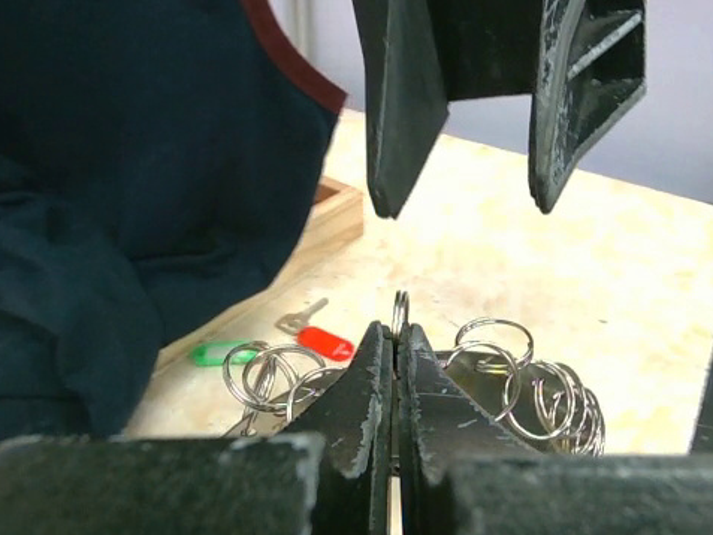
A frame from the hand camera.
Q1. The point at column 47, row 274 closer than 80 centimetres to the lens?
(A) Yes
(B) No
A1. A

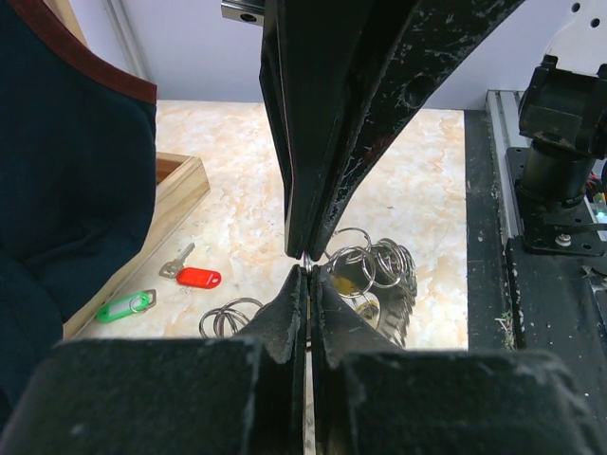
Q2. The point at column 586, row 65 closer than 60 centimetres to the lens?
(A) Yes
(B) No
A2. A

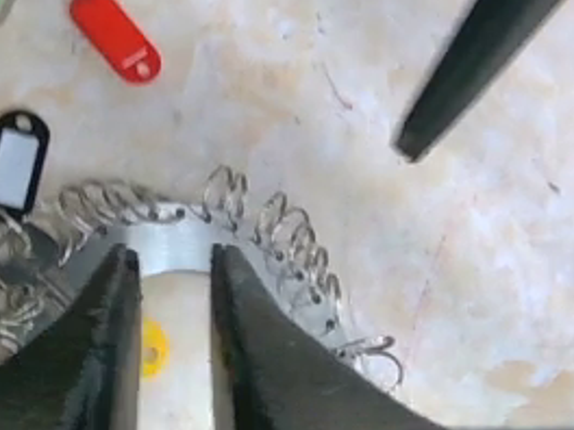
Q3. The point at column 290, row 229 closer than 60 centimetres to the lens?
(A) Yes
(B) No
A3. A

